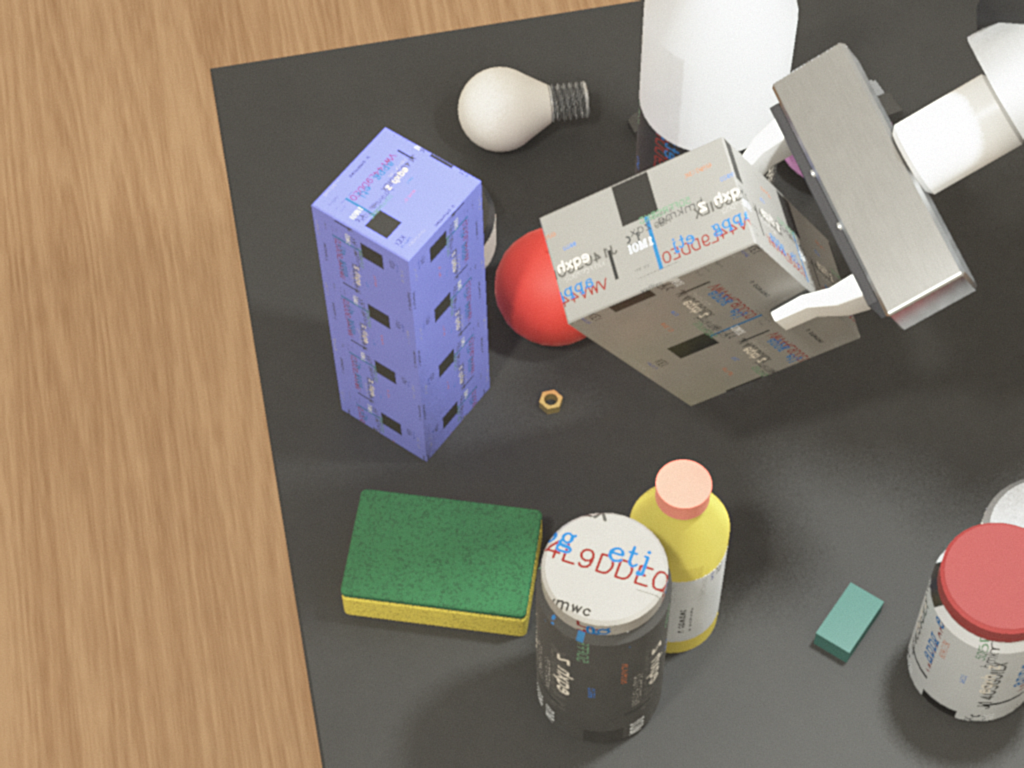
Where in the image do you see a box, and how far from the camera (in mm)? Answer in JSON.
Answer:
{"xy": [405, 291], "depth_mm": 1212}

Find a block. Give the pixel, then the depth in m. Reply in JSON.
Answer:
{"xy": [848, 622], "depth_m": 1.286}

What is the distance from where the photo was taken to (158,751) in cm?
206.5

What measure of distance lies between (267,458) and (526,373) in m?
0.879

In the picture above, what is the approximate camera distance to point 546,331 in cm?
136.9

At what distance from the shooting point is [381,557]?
1.297 m

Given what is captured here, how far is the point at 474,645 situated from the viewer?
4.256 feet

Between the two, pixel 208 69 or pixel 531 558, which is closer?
pixel 531 558

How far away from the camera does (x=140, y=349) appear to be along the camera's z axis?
2309 millimetres

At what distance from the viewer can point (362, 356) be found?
1309 millimetres

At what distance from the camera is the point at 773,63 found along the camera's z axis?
1.244 m

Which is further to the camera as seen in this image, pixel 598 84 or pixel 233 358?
pixel 233 358

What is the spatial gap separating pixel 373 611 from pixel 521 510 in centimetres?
10.7

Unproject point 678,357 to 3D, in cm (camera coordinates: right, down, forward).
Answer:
(8.9, -1.4, 117.2)

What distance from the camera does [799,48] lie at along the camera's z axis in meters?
1.542

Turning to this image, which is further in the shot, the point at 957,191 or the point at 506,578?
the point at 957,191

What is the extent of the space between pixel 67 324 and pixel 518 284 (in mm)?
1076

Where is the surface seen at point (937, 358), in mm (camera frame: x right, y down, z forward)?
(272, -16, 1401)

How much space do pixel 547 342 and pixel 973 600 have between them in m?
0.336
